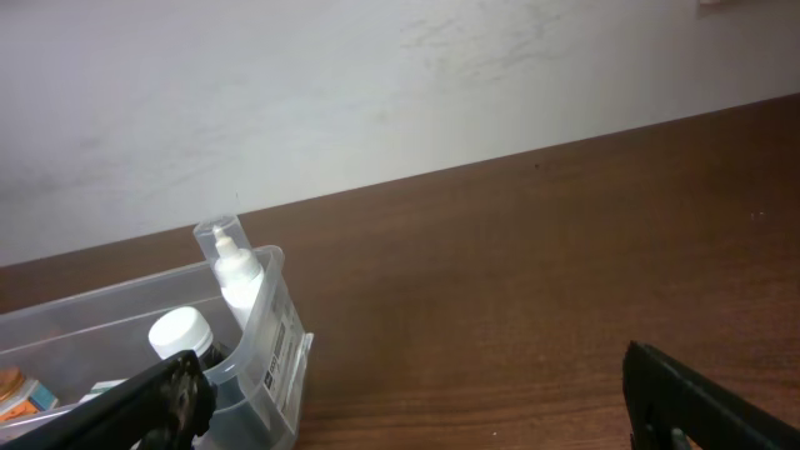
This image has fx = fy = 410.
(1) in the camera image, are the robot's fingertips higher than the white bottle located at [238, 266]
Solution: No.
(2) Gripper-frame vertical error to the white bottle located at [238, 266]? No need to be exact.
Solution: Down by 6 cm.
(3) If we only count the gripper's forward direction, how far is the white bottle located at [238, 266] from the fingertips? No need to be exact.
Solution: 16 cm.
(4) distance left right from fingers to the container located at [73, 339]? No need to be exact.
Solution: Left by 31 cm.
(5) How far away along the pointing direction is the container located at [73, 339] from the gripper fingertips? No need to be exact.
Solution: 22 cm.
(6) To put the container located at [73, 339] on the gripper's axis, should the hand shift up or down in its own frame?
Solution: Down.
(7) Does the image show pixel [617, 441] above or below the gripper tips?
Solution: Below.
